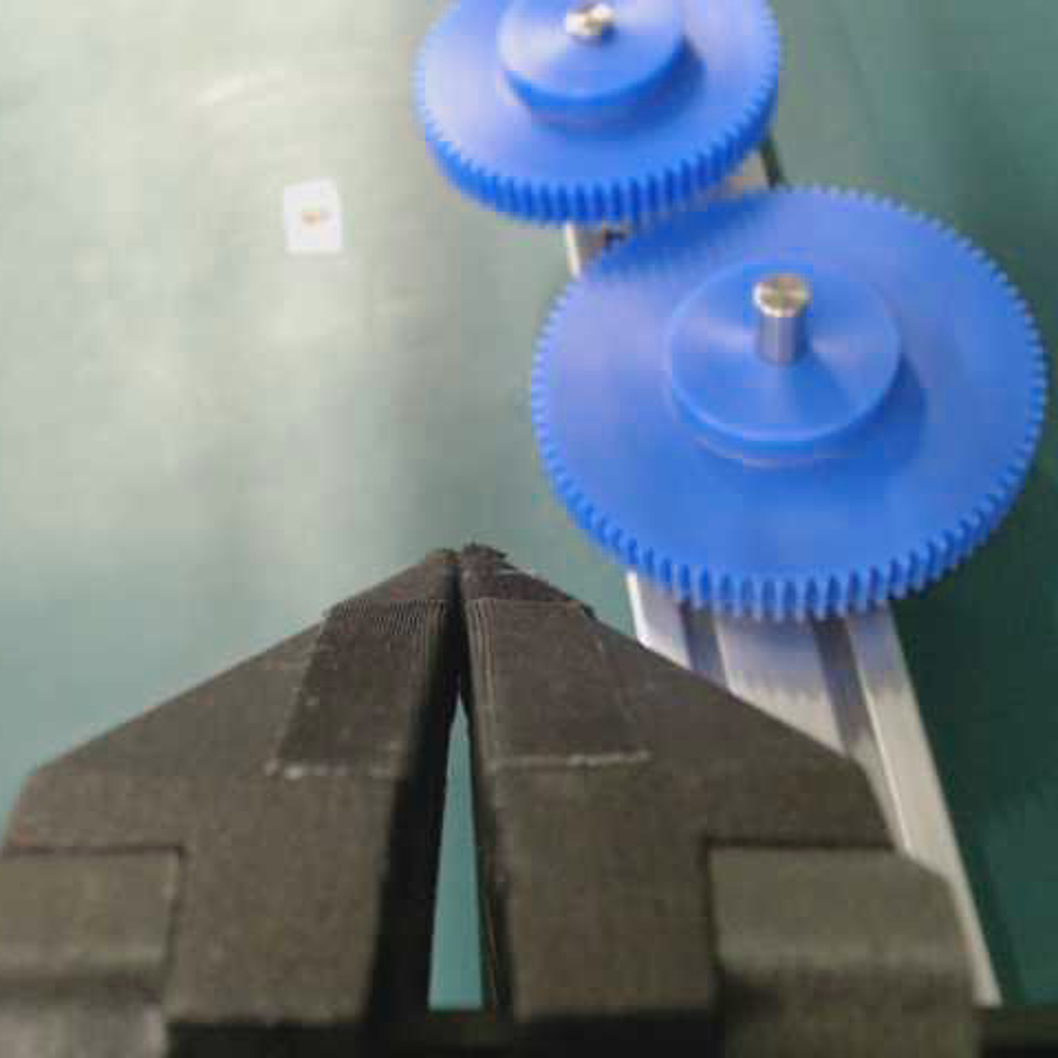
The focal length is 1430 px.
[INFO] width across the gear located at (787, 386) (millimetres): 119
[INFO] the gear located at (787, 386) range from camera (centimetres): 32.6
